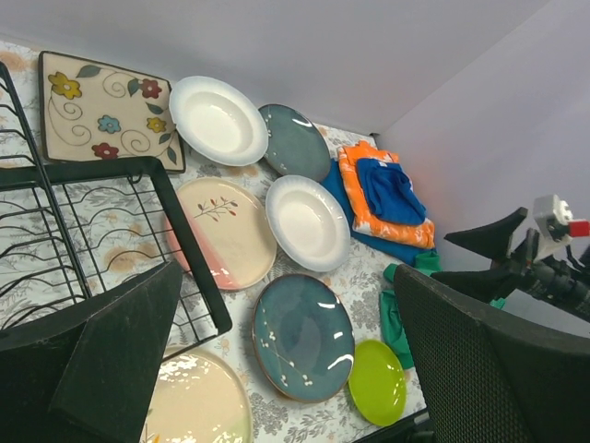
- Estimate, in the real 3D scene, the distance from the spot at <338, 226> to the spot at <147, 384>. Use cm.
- 67.2 cm
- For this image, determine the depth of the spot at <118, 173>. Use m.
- 0.542 m
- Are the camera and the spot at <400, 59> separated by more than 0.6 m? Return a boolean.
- true
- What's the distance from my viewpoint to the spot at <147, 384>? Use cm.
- 11.6 cm
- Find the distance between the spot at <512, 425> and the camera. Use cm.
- 7.1 cm
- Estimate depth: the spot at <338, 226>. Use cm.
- 76.8 cm
